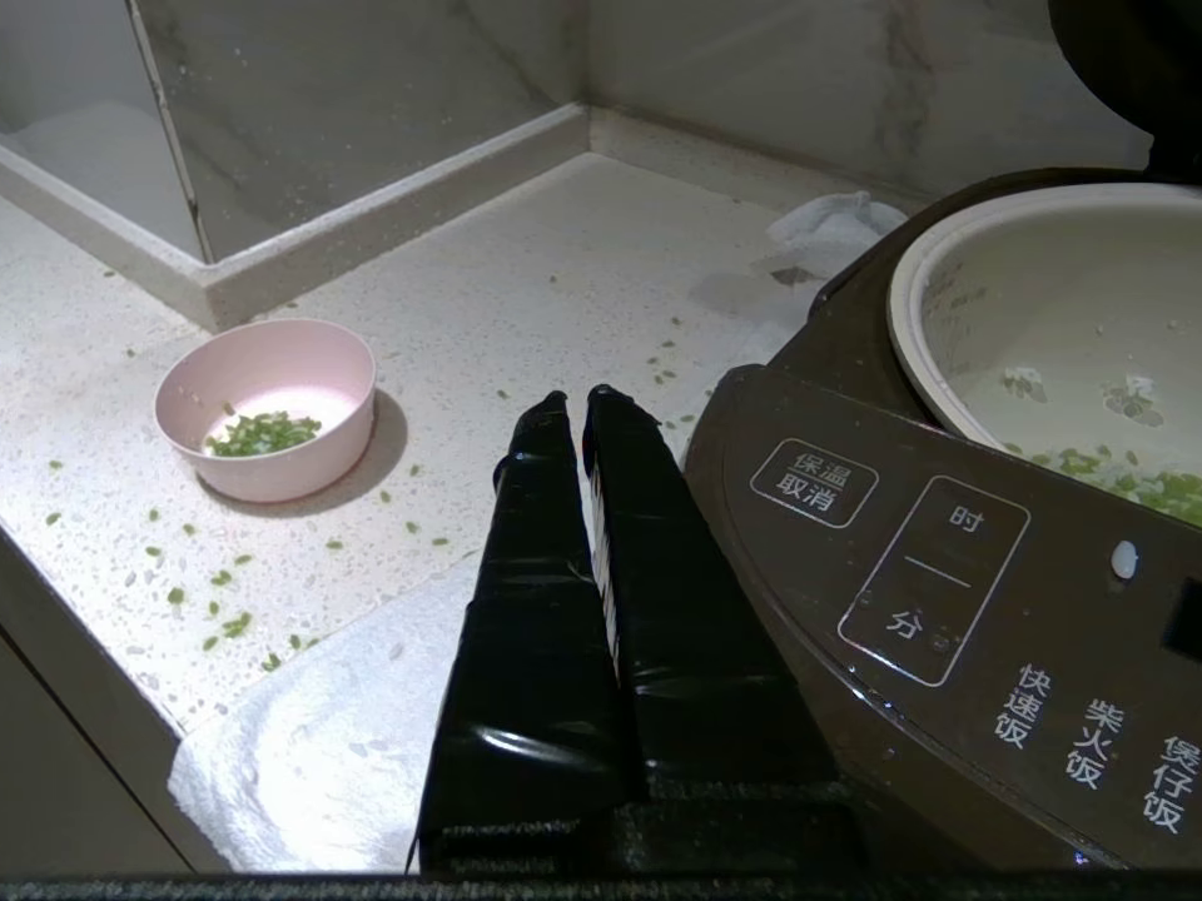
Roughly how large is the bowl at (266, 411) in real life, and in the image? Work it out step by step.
True span: about 12.1 cm
Endpoints: (155, 411), (372, 411)
Span in the image = 372 - 155 = 217 px
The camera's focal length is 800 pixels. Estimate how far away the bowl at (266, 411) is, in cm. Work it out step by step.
Distance from the camera = focal length * true span / span in the image = 800 * 12.1 / 217 = 44.6 cm
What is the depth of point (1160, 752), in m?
0.121
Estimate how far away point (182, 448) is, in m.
0.400
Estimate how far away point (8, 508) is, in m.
0.430
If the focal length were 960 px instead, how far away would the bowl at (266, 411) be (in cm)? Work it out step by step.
Distance from the camera = focal length * true span / span in the image = 960 * 12.1 / 217 = 53.5 cm
